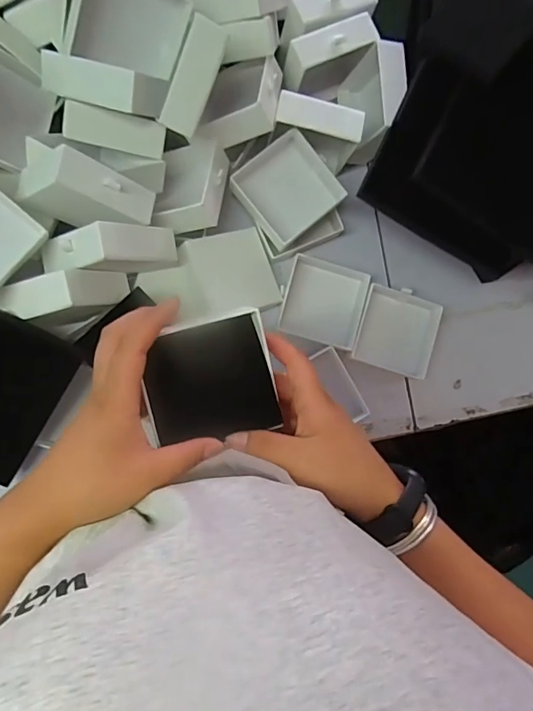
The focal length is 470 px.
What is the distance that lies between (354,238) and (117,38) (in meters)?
0.309

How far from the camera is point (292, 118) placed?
462 millimetres

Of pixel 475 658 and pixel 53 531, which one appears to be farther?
pixel 53 531

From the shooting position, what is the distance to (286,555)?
21.9 cm

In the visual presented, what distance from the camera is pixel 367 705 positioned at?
16.8 cm

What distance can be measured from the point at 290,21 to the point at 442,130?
192mm

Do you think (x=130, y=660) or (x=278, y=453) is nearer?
(x=130, y=660)

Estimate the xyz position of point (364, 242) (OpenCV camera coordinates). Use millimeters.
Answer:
(116, -134, 557)

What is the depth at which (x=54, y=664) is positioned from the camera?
0.165 meters

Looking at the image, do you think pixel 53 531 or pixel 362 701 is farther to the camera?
pixel 53 531

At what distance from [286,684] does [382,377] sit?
424 mm

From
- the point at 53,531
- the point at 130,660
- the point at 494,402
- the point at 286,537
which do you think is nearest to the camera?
the point at 130,660

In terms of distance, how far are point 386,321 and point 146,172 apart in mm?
312

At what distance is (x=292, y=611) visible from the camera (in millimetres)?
191

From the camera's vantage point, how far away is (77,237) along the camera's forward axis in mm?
407

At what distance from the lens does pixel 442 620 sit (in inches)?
7.80

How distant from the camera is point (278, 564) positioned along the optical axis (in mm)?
211

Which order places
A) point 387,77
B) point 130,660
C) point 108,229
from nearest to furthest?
point 130,660 < point 108,229 < point 387,77

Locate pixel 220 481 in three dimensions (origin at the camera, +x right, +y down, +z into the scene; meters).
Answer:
(-0.027, 0.073, 0.272)

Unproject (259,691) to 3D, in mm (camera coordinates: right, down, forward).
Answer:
(-2, 120, 168)

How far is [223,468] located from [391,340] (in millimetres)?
284

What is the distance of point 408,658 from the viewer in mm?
179

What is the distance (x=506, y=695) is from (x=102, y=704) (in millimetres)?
146
